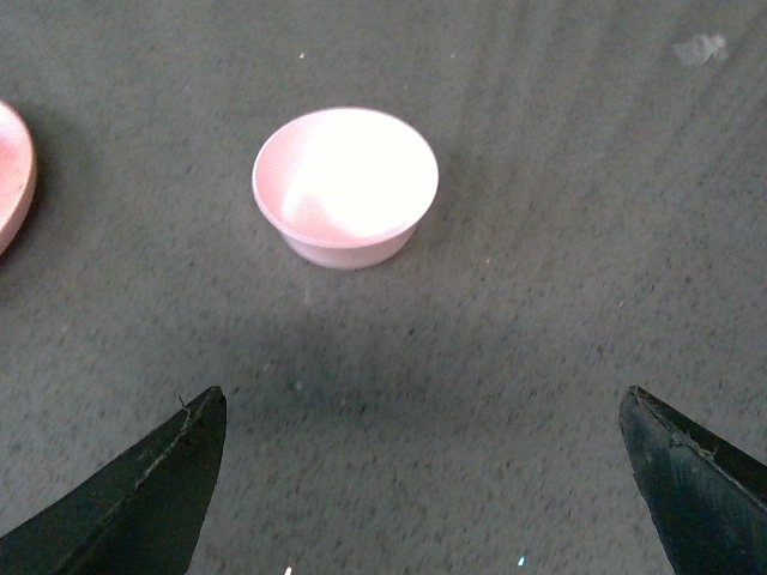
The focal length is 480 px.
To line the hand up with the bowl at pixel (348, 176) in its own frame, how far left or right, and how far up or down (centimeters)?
left by 3.6, down by 3.4

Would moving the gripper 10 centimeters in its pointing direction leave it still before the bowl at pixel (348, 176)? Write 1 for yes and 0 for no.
1

